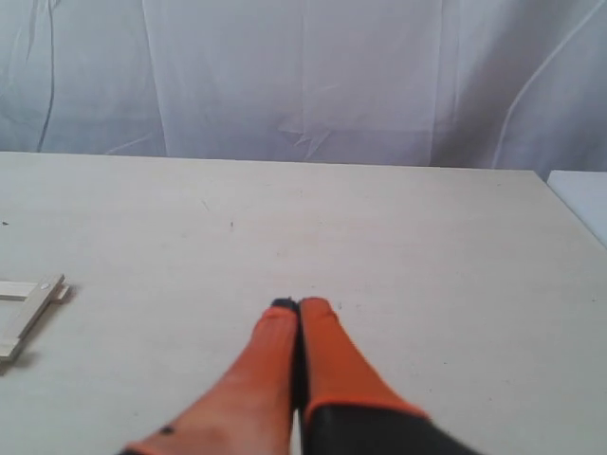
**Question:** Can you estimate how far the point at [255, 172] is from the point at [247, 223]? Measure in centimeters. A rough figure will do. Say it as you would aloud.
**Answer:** Fourteen centimetres.

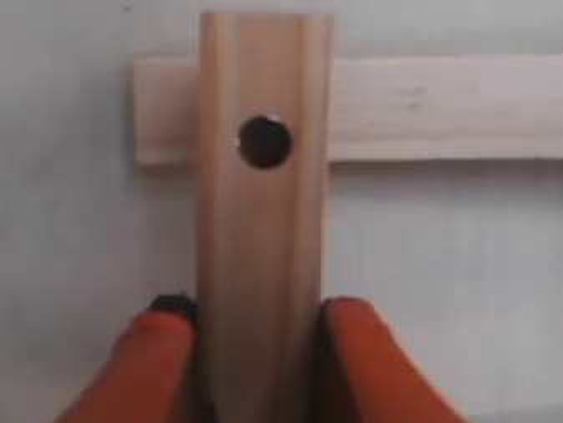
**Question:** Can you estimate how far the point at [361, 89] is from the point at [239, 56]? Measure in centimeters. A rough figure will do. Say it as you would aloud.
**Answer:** Three centimetres.

